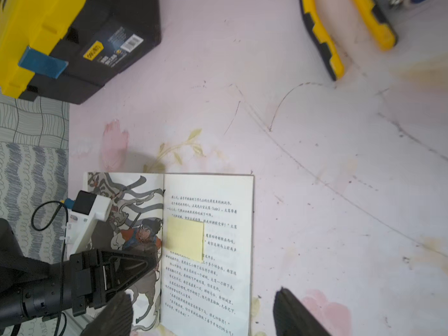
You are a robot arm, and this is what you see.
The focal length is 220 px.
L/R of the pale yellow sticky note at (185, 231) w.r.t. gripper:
Left
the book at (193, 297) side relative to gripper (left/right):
Left
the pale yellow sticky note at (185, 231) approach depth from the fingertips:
20 centimeters
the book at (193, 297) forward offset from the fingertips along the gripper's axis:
15 centimeters
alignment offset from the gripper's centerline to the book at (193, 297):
Left by 1 centimeter / down by 20 centimeters
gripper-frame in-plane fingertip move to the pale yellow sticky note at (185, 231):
Left by 3 centimeters / down by 13 centimeters
